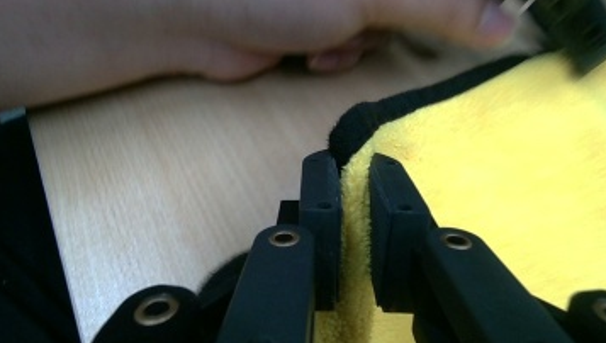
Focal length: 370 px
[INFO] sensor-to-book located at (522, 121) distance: no book in view
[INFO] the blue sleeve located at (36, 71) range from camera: blue sleeve not found
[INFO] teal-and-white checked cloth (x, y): not found
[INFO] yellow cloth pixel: (503, 187)
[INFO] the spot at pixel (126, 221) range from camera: 133 mm
